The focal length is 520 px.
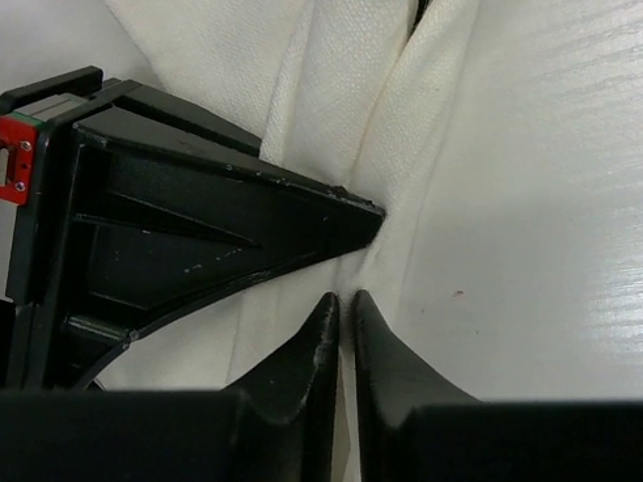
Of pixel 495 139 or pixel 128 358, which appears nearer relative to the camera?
pixel 495 139

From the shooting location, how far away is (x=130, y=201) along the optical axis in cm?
13.5

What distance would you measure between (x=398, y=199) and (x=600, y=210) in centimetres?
5.5

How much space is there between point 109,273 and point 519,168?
0.384 ft

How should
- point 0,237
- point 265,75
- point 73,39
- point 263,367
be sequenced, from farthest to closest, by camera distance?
point 73,39, point 265,75, point 0,237, point 263,367

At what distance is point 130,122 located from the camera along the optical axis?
0.14 m

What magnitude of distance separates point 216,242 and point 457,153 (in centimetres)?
7.3

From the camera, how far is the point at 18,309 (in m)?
0.14

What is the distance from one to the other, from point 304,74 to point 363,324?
0.08 m

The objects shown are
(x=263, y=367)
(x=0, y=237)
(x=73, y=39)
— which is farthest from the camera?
(x=73, y=39)

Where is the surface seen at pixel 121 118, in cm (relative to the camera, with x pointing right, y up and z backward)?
(-5.5, 3.3, -14.2)

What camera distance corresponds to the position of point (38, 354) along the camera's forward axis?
14.2 centimetres

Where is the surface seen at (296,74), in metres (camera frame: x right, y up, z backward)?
(-0.007, 0.051, -0.156)

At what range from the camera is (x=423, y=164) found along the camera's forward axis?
15.0 centimetres

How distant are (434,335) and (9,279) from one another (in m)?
0.12

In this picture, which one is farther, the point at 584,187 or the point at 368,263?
the point at 368,263

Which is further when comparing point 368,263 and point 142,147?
point 368,263

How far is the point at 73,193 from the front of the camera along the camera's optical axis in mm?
127

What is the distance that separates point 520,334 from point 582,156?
0.174 ft

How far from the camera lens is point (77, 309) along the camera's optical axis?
14.5 centimetres

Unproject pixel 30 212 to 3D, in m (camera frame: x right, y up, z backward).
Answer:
(-0.067, 0.007, -0.121)

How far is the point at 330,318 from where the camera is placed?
0.12 meters

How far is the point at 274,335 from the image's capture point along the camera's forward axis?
17.7 cm
